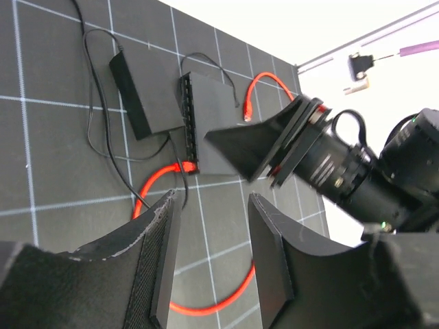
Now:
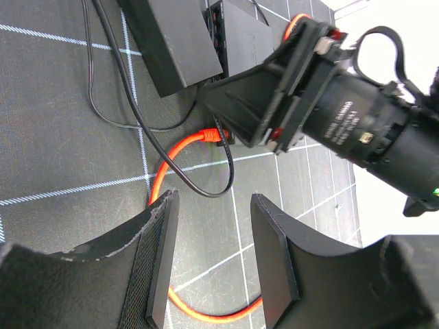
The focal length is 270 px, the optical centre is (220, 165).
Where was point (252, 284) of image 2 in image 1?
[219, 286]
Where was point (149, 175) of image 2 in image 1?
[134, 195]
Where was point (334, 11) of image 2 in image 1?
[297, 67]
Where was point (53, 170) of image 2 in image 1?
[69, 188]
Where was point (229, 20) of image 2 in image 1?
[196, 85]
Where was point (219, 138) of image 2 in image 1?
[188, 169]
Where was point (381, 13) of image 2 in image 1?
[334, 68]
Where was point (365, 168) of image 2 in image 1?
moved
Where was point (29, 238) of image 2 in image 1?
[52, 232]
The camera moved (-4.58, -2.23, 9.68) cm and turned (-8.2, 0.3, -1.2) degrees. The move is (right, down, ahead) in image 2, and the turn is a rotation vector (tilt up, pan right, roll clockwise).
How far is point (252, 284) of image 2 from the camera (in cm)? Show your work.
Match in image 1: (219, 286)
Lens distortion: small
Corrected for the turn = (219, 286) rotated by (8.2, -0.3, 1.2) degrees = (216, 242)
Disparity in y = 242 - 284 = -42 px
Pixels from centre = 242 - 165 = 77 px
Depth = (focal length * move down - pixels from centre * move ahead) / disparity = (270 * (-2.23) - 77 * 9.68) / (-42) = (-602.1 - 745.36) / (-42) = -1347.46 / (-42) = 32.1 cm
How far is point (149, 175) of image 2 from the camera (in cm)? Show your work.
Match in image 1: (134, 195)
Lens distortion: small
Corrected for the turn = (134, 195) rotated by (8.2, -0.3, 1.2) degrees = (133, 154)
Disparity in y = 154 - 175 = -21 px
Pixels from centre = 154 - 165 = -11 px
Depth = (focal length * move down - pixels from centre * move ahead) / disparity = (270 * (-2.23) - (-11) * 9.68) / (-21) = (-602.1 - (-106.48)) / (-21) = -495.62 / (-21) = 23.6 cm
